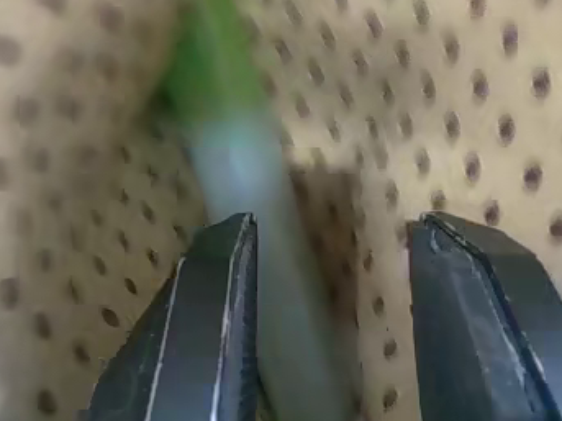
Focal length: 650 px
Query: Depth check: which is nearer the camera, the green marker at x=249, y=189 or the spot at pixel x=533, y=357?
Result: The spot at pixel x=533, y=357.
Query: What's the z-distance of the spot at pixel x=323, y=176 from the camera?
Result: 121 mm.
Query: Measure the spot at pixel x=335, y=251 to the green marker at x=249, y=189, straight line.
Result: 20 mm.
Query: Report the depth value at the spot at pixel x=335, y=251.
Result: 123 mm.
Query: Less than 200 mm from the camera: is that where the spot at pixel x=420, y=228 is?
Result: Yes.
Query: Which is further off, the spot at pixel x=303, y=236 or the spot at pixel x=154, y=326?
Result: The spot at pixel x=303, y=236.
